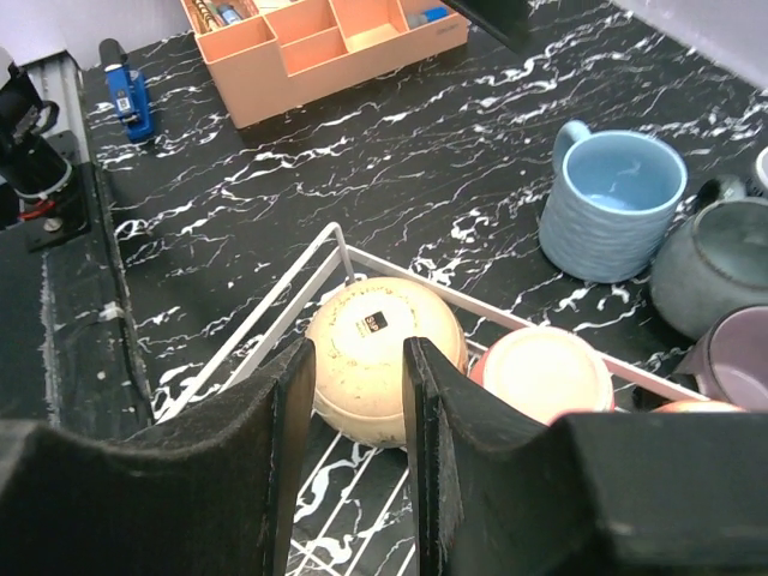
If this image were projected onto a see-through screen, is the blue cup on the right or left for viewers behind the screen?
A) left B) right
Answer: A
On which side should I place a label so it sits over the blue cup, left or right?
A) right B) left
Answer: A
